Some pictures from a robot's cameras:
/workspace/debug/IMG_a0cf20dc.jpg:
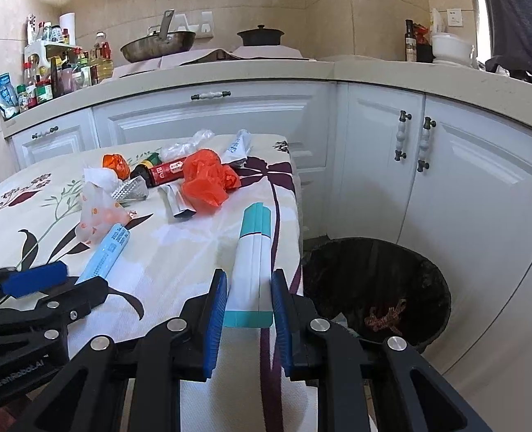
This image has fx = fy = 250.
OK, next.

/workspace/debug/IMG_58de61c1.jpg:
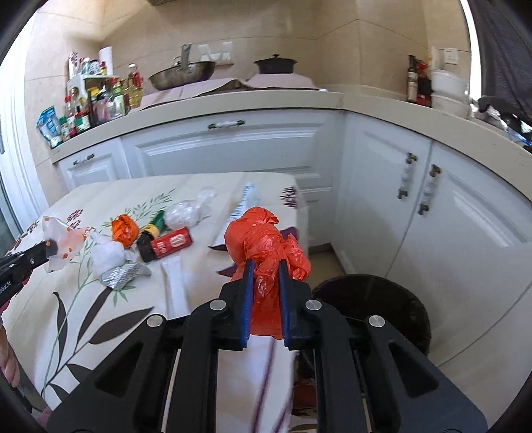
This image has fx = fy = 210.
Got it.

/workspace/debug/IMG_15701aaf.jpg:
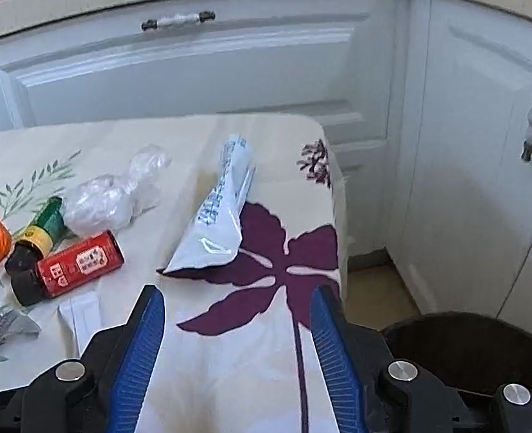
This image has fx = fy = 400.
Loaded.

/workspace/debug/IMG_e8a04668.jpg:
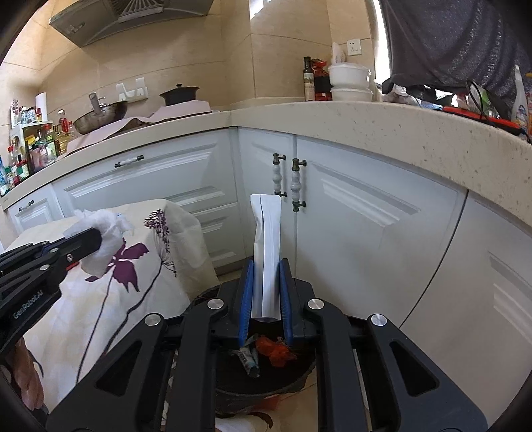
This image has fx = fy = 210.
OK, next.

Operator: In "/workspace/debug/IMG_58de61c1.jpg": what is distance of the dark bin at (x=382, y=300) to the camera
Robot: 38.0 centimeters.
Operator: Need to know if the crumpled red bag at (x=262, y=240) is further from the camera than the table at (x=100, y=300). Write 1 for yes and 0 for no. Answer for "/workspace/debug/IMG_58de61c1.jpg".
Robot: 0
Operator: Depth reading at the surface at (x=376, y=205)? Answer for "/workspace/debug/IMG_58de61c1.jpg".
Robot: 56.0 centimeters.
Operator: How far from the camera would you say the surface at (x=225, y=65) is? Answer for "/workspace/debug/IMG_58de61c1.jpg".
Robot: 90.3 centimeters.
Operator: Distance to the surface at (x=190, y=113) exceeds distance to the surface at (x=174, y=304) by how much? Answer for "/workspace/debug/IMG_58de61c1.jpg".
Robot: 37.9 centimeters.
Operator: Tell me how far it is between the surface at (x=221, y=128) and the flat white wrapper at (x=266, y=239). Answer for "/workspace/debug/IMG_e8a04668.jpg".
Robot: 67.3 centimeters.
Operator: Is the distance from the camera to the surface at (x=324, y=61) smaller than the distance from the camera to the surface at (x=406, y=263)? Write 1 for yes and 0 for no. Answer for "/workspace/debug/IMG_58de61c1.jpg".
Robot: 0
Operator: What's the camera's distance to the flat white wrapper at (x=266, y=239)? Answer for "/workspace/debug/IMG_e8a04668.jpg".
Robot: 13.0 centimeters.
